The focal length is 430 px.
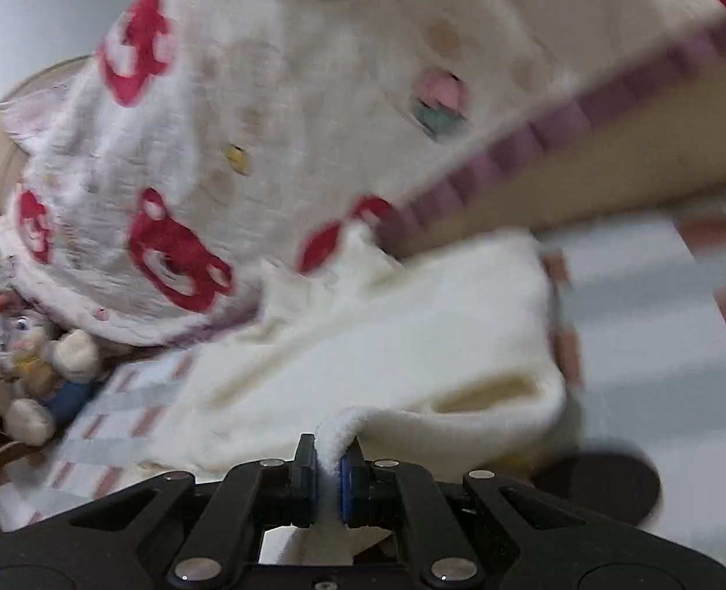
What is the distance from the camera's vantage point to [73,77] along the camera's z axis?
4.356 ft

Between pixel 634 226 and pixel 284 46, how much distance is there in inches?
17.82

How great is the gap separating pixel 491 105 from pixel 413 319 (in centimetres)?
25.0

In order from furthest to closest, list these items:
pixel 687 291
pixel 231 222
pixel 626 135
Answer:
pixel 231 222 > pixel 626 135 > pixel 687 291

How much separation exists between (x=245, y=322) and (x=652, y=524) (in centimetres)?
67.5

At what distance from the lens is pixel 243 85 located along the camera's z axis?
0.504 meters

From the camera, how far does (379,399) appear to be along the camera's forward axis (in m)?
0.351

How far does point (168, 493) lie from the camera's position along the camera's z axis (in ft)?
0.247

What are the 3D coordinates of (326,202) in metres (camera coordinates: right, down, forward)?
(-0.048, -0.125, 0.582)

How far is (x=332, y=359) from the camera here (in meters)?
0.439

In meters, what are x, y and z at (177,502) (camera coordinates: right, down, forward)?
(-0.036, 0.040, 0.073)

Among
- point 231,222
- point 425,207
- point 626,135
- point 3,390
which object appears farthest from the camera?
point 3,390

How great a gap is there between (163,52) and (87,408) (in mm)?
765

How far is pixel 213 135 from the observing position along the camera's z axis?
56.4 cm

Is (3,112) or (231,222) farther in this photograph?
(3,112)

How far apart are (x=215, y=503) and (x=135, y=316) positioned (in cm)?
95.9

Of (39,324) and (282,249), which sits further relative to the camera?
(39,324)

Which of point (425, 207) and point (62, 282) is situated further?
point (62, 282)

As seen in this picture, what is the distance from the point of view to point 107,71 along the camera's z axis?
55.8 cm

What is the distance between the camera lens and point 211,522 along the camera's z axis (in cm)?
6.5

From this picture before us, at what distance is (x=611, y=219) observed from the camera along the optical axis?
44.9 centimetres

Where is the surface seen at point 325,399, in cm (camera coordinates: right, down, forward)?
(-3.4, 9.5, 39.0)

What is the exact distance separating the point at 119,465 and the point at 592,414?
24.79 inches
